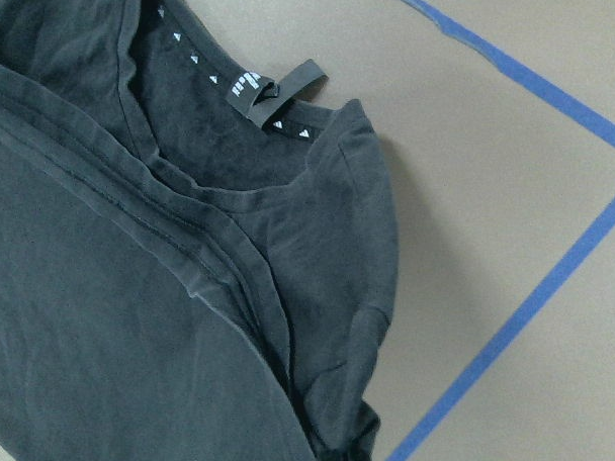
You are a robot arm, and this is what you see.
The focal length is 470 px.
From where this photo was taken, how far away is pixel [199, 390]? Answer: It's 32.2 cm away.
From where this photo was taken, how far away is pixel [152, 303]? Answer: It's 33.3 cm away.
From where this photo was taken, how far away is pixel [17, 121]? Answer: It's 34.0 cm away.
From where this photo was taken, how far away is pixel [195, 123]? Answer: It's 32.3 cm away.
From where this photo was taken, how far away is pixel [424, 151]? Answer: It's 29.3 cm away.
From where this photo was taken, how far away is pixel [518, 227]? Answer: It's 28.4 cm away.
